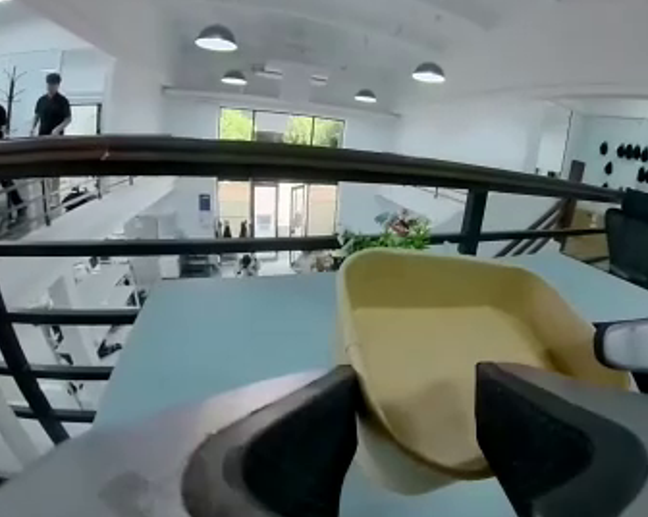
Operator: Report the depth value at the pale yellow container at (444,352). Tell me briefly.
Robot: Depth: 0.14 m.
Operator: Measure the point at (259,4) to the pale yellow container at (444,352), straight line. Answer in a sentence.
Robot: They're about 5.65 m apart.
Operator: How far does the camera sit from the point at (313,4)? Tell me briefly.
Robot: Depth: 3.76 m.
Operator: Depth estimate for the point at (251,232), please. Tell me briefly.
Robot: Roughly 6.79 m from the viewpoint.
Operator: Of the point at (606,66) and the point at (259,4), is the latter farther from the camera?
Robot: yes
